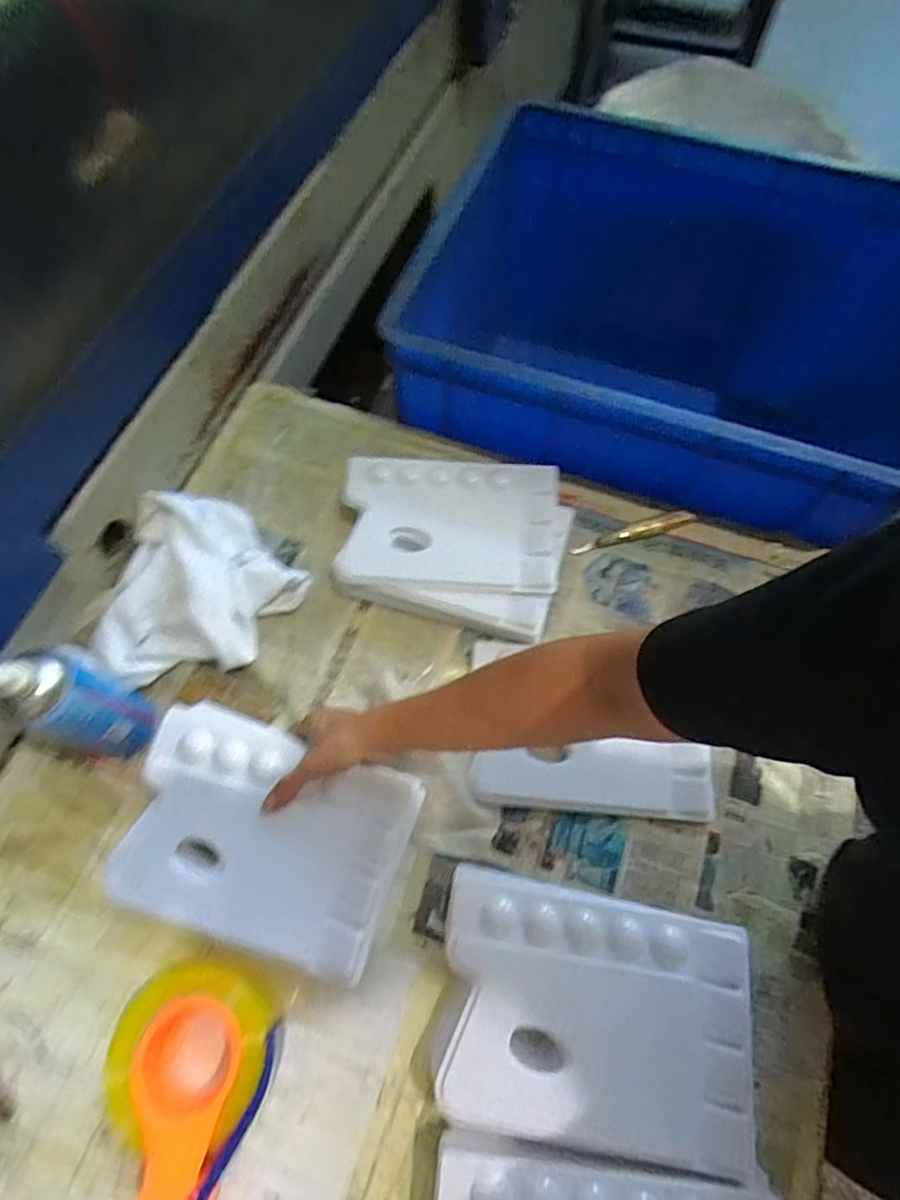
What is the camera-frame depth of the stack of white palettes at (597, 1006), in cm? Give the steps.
Opposite edges: (436, 1023), (753, 1089)
True size across the line of sight ≈ 26.6 cm
Size in the image = √((753 - 436)² + (1089 - 1023)²) = 324 px
Focal length ≈ 610 px
Depth = focal length · true size / size in the image = 610 · 26.6 / 324 = 50.1 cm
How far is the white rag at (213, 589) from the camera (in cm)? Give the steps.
Opposite edges: (208, 496), (141, 688)
True size across the line of sight ≈ 21.8 cm
Size in the image = √((208 - 141)² + (688 - 496)²) = 203 px
Depth = focal length · true size / size in the image = 610 · 21.8 / 203 = 65.5 cm
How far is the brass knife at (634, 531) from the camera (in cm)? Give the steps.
Opposite edges: (570, 553), (695, 515)
True size across the line of sight ≈ 15.2 cm
Size in the image = √((695 - 570)² + (553 - 515)²) = 131 px
Depth = focal length · true size / size in the image = 610 · 15.2 / 131 = 70.8 cm
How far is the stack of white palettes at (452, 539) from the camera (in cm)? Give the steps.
Opposite edges: (337, 553), (565, 553)
True size across the line of sight ≈ 25.8 cm
Size in the image = 565 - 337 = 228 px
Depth = focal length · true size / size in the image = 610 · 25.8 / 228 = 69.0 cm
